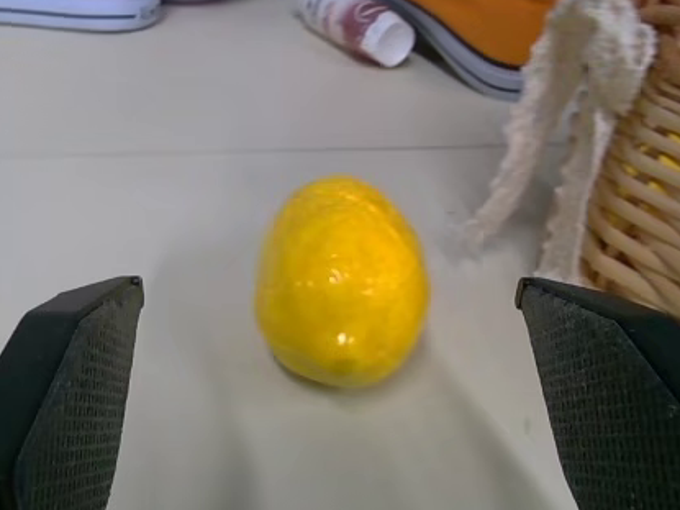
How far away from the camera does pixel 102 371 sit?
82mm

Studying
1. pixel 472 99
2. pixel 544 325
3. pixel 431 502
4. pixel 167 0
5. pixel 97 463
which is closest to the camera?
pixel 97 463

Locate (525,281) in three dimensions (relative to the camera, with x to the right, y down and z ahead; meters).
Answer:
(0.030, 0.004, 0.109)

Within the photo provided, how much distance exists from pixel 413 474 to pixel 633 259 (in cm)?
8.9

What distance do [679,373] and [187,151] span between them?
265 millimetres

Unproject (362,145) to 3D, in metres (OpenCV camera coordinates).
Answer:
(0.011, -0.056, 0.334)

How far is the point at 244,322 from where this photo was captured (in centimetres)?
20.4

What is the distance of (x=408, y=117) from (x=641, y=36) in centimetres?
20.2

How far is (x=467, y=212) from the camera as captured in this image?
28.0 centimetres

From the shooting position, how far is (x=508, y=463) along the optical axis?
0.170 metres

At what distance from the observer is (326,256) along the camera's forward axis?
7.01 inches

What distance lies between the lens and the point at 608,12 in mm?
184

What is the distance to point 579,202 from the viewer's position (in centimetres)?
20.0

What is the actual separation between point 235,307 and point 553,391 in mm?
129

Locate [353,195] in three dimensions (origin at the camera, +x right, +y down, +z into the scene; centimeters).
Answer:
(0.4, -1.8, 19.5)

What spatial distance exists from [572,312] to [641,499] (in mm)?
26

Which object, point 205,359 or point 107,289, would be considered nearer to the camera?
point 107,289

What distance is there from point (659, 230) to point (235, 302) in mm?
126

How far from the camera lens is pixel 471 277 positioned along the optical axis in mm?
239

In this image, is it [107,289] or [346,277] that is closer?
[107,289]

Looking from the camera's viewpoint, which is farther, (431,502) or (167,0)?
(167,0)

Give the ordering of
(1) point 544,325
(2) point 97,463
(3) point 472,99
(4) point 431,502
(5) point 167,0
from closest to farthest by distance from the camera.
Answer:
(2) point 97,463 < (1) point 544,325 < (4) point 431,502 < (3) point 472,99 < (5) point 167,0

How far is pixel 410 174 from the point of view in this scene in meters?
0.307
